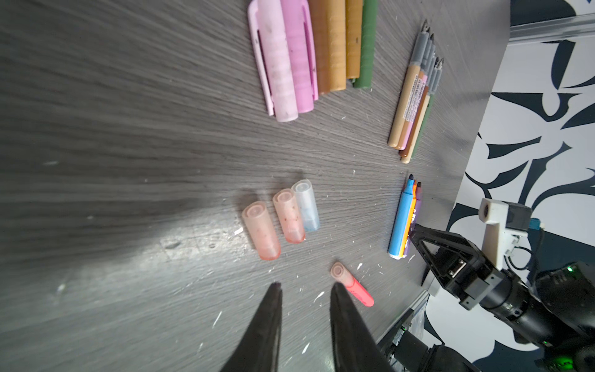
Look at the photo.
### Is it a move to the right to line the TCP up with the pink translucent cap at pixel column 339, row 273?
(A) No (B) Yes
(B)

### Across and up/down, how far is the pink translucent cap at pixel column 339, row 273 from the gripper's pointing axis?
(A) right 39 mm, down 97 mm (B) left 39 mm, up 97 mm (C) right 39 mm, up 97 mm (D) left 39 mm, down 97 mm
(A)

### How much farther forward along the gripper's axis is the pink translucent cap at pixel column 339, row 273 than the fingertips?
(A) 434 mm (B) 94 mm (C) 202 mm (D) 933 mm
(B)

